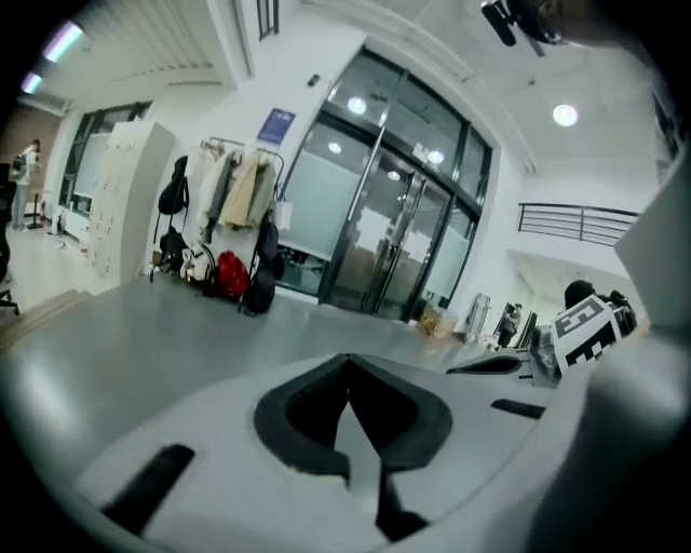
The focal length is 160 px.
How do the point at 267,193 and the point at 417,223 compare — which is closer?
the point at 267,193

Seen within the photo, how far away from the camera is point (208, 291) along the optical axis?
1.365 metres

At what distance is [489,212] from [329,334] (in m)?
4.034

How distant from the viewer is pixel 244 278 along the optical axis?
1484mm

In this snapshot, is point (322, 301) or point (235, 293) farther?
point (322, 301)

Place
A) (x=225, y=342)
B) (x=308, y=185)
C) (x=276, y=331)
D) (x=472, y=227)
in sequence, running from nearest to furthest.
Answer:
(x=225, y=342) → (x=276, y=331) → (x=308, y=185) → (x=472, y=227)

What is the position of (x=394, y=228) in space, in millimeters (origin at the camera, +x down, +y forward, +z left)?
(-737, 2517, -774)

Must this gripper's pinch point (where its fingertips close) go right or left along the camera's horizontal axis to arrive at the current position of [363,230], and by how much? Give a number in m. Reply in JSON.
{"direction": "right", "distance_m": 0.243}

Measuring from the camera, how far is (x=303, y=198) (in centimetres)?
207.2

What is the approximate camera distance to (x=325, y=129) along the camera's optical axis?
1.878m

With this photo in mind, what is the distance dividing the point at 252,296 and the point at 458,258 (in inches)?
148.71

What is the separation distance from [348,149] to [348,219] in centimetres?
107.1

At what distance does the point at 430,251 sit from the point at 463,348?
196.4cm

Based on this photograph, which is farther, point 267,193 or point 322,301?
point 322,301

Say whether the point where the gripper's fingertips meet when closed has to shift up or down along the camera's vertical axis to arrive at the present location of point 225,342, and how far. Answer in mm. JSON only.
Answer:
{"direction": "down", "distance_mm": 448}

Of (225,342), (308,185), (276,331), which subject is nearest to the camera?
(225,342)

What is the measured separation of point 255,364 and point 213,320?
593 mm

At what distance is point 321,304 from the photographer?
7.901ft

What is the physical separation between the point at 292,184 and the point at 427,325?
319.8 cm

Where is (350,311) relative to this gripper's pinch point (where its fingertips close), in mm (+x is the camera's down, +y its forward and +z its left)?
(556, 2494, -55)

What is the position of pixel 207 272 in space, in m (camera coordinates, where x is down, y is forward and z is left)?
(-0.014, 1.339, 1.381)

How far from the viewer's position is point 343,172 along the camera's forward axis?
6.948ft

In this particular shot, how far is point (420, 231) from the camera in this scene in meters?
2.670

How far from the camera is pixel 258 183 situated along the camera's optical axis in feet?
4.146

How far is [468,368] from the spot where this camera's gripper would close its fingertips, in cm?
18.2

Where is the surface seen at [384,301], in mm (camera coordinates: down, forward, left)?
(488, 2798, -674)

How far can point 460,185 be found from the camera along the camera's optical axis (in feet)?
9.103
